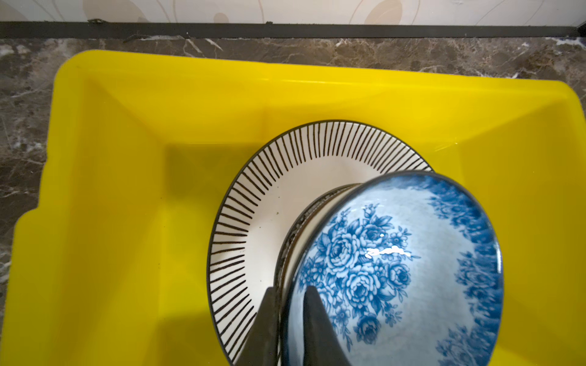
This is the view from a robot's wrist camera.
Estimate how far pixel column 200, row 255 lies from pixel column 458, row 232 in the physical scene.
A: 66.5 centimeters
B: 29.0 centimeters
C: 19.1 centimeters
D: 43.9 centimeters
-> C
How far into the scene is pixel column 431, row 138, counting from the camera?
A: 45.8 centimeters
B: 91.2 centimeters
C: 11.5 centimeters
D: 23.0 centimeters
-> D
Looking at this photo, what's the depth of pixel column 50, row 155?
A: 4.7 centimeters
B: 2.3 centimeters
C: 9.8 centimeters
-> C
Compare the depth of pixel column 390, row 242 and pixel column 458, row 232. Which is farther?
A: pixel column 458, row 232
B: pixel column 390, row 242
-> B
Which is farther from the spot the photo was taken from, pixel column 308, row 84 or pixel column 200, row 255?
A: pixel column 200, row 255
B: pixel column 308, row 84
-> A
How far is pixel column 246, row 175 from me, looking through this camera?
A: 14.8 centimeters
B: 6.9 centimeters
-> A
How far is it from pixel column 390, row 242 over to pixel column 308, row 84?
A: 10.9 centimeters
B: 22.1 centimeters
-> A
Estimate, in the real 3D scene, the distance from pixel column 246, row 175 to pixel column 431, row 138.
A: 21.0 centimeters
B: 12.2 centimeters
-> A
